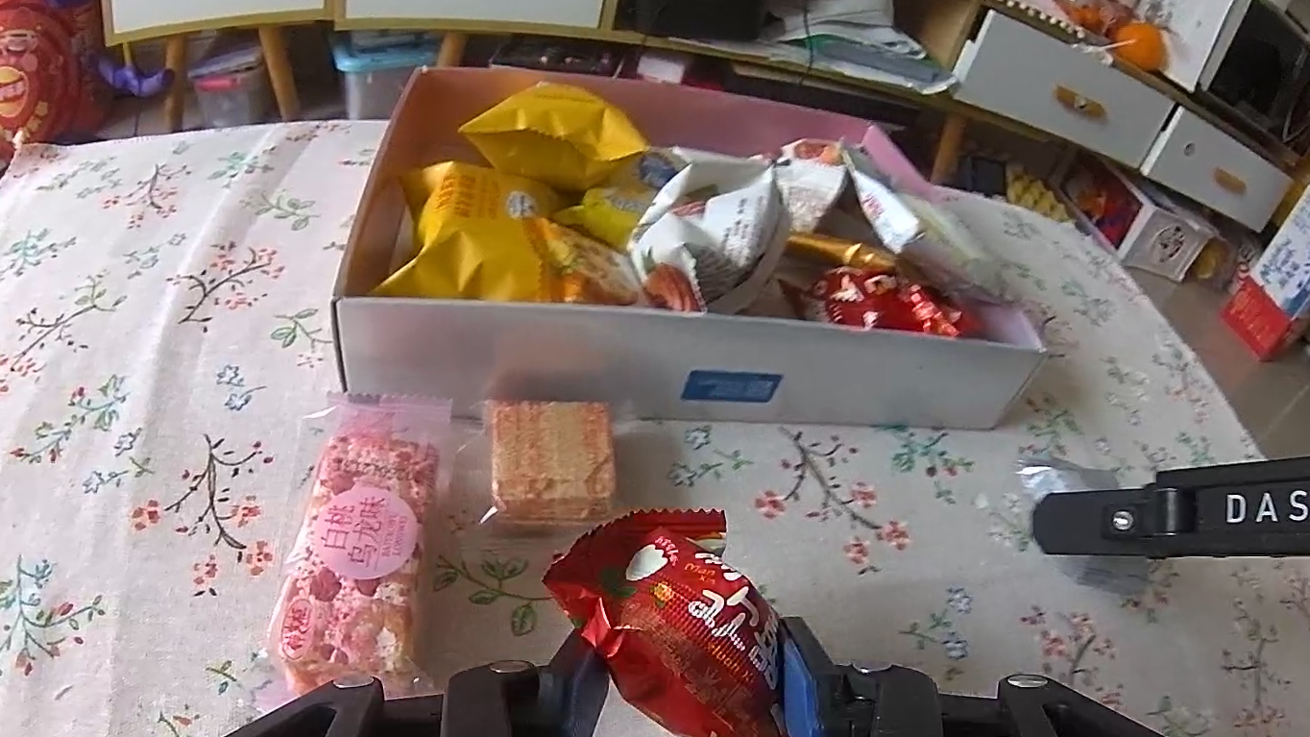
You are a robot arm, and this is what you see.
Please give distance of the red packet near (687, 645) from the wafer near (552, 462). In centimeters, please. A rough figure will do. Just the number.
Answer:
9
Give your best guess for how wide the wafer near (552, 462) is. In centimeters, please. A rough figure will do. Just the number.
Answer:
4
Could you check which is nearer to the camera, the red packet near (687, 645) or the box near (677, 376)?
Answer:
red packet
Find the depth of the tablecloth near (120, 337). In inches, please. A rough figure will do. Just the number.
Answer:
8
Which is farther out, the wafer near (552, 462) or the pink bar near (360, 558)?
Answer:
wafer
